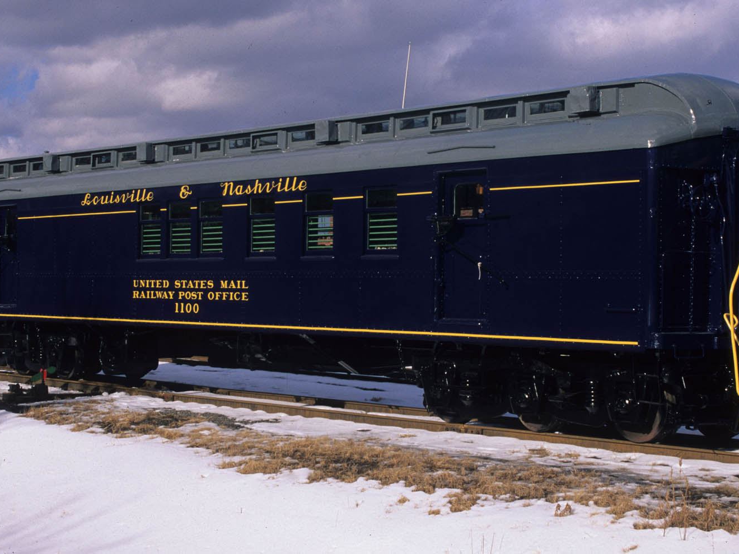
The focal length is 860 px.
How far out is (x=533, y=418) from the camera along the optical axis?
35.2 ft

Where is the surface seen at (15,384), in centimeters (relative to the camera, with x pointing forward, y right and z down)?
(1458, -596, 182)

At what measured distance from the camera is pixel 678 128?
9.41 meters

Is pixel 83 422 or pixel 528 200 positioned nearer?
pixel 528 200

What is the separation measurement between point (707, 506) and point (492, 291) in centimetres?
425

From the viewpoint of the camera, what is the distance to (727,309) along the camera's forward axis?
9514 millimetres

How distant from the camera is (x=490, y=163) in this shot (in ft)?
34.9

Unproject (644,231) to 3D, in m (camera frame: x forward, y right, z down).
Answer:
(9.40, 3.02, -0.49)

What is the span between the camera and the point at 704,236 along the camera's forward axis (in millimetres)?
9696

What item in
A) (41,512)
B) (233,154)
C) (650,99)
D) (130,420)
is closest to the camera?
(41,512)

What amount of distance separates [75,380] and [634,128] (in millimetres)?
11959

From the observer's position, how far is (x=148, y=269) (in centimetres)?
1475

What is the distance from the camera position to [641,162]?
940 cm

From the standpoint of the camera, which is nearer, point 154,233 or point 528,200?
point 528,200

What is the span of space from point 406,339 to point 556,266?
248cm

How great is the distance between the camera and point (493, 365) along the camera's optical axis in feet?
35.5

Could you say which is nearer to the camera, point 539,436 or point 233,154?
point 539,436

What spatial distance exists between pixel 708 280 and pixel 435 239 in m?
3.33

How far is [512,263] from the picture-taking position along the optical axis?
34.3 ft

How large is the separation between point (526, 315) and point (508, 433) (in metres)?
1.52

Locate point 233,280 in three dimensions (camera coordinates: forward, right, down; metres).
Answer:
(13.47, -2.13, 0.06)

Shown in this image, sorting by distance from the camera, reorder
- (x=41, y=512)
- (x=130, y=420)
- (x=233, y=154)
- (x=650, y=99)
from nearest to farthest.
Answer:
(x=41, y=512), (x=650, y=99), (x=130, y=420), (x=233, y=154)

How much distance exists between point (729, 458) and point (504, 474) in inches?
98.5
